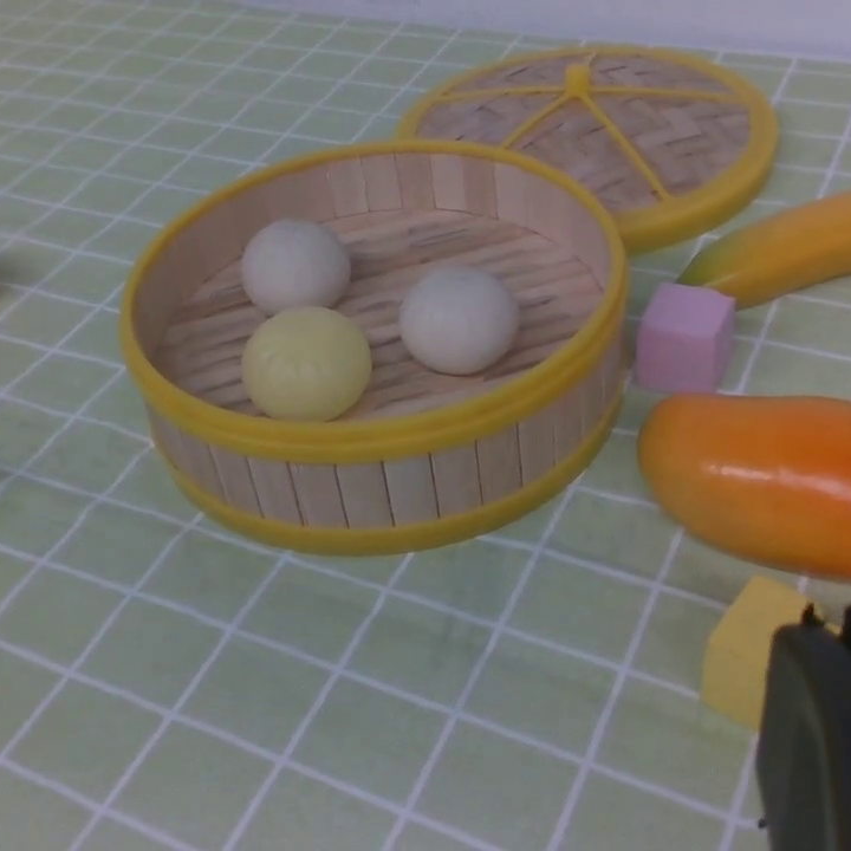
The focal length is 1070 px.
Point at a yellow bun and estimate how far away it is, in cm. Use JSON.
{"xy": [307, 356], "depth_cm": 43.6}
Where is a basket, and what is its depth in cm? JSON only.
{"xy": [454, 450], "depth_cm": 39.9}
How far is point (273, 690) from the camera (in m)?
0.39
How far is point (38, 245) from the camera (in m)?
0.64
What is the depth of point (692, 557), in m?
0.41
